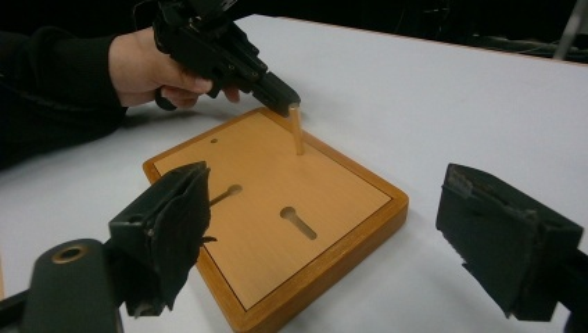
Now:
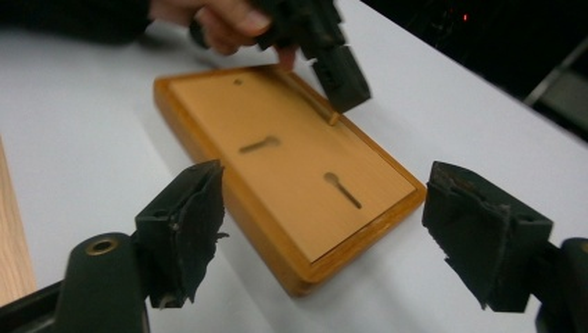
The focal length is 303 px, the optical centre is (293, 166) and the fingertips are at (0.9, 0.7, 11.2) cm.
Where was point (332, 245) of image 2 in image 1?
[273, 287]
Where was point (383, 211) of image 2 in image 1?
[342, 236]
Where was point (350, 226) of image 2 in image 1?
[298, 262]
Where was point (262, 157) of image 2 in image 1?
[221, 208]
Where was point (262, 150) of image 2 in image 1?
[223, 201]
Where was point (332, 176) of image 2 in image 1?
[290, 210]
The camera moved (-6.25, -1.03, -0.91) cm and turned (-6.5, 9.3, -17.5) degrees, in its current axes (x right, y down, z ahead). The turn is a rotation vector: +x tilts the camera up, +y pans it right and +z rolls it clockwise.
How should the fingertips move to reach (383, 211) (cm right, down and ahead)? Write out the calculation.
Match in image 1: (342, 236)
Lens distortion: small
With the camera's turn undone = (342, 236) rotated by (6.5, -9.3, 17.5) degrees = (275, 204)
Parallax in x = 275 - 383 = -108 px
Pixels from centre = 275 - 293 = -18 px
Depth = (focal length * move right - pixels from centre * move ahead) / parallax = (303 * (-6.25) - (-18) * (-0.91)) / (-108) = (-1893.75 - 16.38) / (-108) = -1910.13 / (-108) = 17.7 cm
Right of the camera = (x - centre x) * depth / focal length = (383 - 293) * 17.7 / 303 = 5.3 cm
Down from the camera = (y - centre y) * depth / focal length = (211 - 166) * 17.7 / 303 = 2.6 cm
Offset = (right, down, depth) - fingertips = (5.3, 2.6, 17.7) - (0.9, 0.7, 11.2) = (4.4, 1.9, 6.5) cm
Between the fingers? no
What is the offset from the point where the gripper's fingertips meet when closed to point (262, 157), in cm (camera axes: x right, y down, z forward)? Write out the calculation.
Match in image 1: (221, 208)
Lens distortion: small
With the camera's turn undone = (221, 208) rotated by (6.5, -9.3, 17.5) degrees = (163, 143)
Parallax in x = 163 - 262 = -99 px
Pixels from centre = 163 - 293 = -130 px
Depth = (focal length * move right - pixels from centre * move ahead) / parallax = (303 * (-6.25) - (-130) * (-0.91)) / (-99) = (-1893.75 - 118.3) / (-99) = -2012.05 / (-99) = 20.3 cm
Right of the camera = (x - centre x) * depth / focal length = (262 - 293) * 20.3 / 303 = -2.1 cm
Down from the camera = (y - centre y) * depth / focal length = (157 - 166) * 20.3 / 303 = -0.6 cm
Offset = (right, down, depth) - fingertips = (-2.1, -0.6, 20.3) - (0.9, 0.7, 11.2) = (-3.0, -1.3, 9.1) cm
Between the fingers? no
